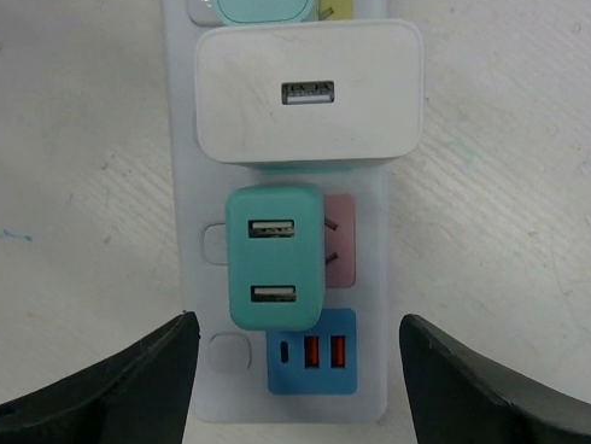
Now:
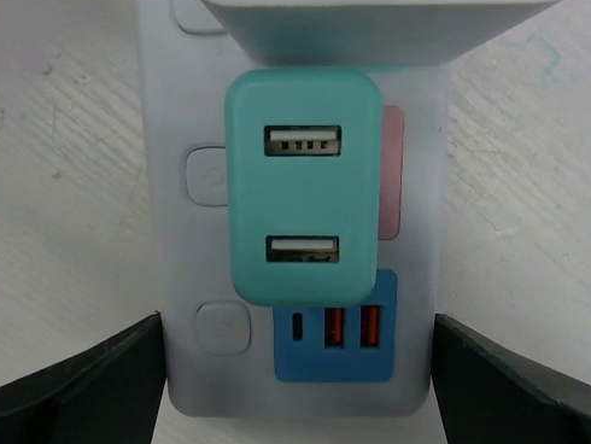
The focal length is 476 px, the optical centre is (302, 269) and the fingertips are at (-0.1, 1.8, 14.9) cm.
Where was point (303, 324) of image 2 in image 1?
[288, 350]
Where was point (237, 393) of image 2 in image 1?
[240, 403]
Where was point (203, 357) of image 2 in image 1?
[215, 375]
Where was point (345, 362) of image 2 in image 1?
[320, 379]
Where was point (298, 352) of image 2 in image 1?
[285, 371]
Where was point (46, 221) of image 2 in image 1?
[97, 273]
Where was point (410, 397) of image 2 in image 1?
[372, 406]
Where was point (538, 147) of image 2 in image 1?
[463, 220]
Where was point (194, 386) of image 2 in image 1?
[209, 398]
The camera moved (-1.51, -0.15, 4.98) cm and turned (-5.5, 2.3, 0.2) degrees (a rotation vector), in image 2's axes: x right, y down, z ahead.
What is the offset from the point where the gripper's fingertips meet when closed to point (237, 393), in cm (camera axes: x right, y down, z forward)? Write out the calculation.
Same point in image 1: (240, 403)
Lens distortion: small
Without the rotation = (240, 403) rotated by (5.5, -2.3, -0.2) degrees = (222, 356)
Parallax in y = 356 − 393 = -37 px
Pixels from centre = 356 − 269 = 87 px
Depth = (focal length × move down − pixels from centre × move ahead) ÷ parallax = (476 × (-0.15) − 87 × 4.98) ÷ (-37) = (-71.4 − 433.26) ÷ (-37) = -504.66 ÷ (-37) = 13.6 cm
Right of the camera = (x − centre x) × depth ÷ focal length = (237 − 302) × 13.6 ÷ 476 = -1.9 cm
Down from the camera = (y − centre y) × depth ÷ focal length = (393 − 269) × 13.6 ÷ 476 = 3.5 cm
Offset = (right, down, depth) − fingertips = (-1.9, 3.5, 13.6) − (-0.1, 1.8, 14.9) = (-1.8, 1.7, -1.3) cm
If I closed now, would that point be between the fingertips? yes
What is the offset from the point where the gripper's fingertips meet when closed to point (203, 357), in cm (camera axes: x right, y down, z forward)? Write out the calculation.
Same point in image 1: (215, 375)
Lens distortion: small
Without the rotation = (215, 375) rotated by (5.5, -2.3, -0.2) degrees = (197, 329)
Parallax in y = 329 − 357 = -28 px
Pixels from centre = 329 − 269 = 60 px
Depth = (focal length × move down − pixels from centre × move ahead) ÷ parallax = (476 × (-0.15) − 60 × 4.98) ÷ (-28) = (-71.4 − 298.8) ÷ (-28) = -370.2 ÷ (-28) = 13.2 cm
Right of the camera = (x − centre x) × depth ÷ focal length = (203 − 302) × 13.2 ÷ 476 = -2.7 cm
Down from the camera = (y − centre y) × depth ÷ focal length = (357 − 269) × 13.2 ÷ 476 = 2.4 cm
Offset = (right, down, depth) − fingertips = (-2.7, 2.4, 13.2) − (-0.1, 1.8, 14.9) = (-2.6, 0.6, -1.7) cm
If I closed now, would that point be between the fingertips? maybe
